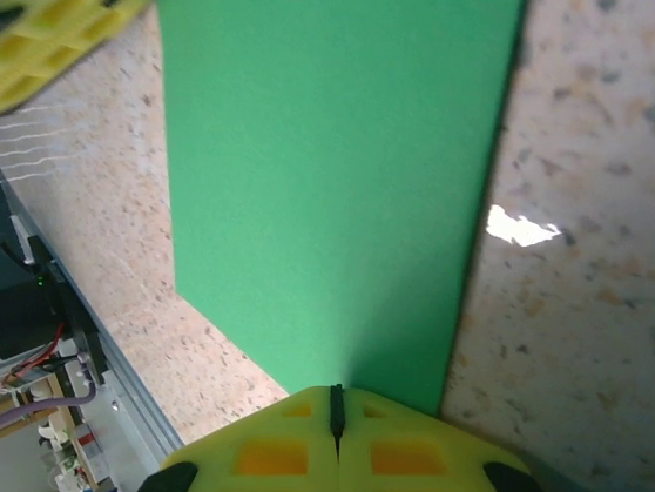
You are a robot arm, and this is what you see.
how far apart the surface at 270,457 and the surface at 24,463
About 339.4 centimetres
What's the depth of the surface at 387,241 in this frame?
About 7.5 centimetres
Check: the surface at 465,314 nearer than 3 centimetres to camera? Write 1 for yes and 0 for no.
0
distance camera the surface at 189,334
About 17.8 centimetres
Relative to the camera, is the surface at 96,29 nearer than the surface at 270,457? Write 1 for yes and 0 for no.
0
